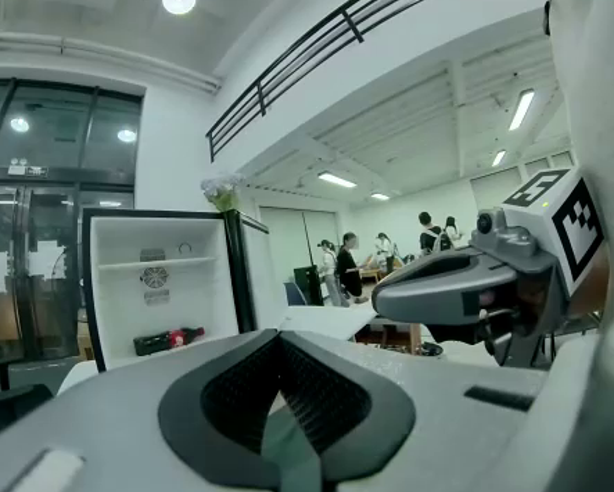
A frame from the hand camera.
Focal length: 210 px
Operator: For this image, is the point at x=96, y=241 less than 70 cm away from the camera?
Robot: yes
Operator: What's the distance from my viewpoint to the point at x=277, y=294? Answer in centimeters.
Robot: 91
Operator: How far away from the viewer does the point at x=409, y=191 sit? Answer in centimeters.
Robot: 611
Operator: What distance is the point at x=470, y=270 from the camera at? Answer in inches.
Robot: 5
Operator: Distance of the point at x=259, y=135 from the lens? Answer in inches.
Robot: 105
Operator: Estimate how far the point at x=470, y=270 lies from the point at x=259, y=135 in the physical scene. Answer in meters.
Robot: 3.09
